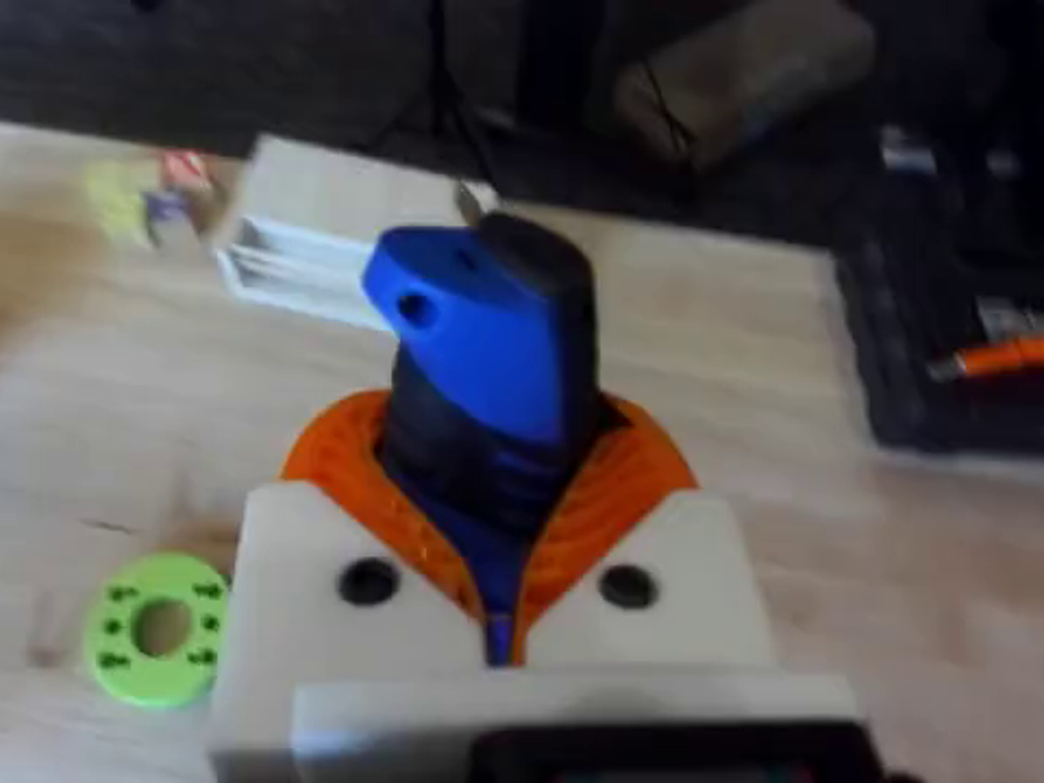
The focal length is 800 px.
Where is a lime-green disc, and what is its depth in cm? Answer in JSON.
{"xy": [153, 681], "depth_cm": 47.2}
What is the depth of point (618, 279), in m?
0.674
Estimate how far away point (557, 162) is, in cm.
202.6
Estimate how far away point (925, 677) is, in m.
0.533
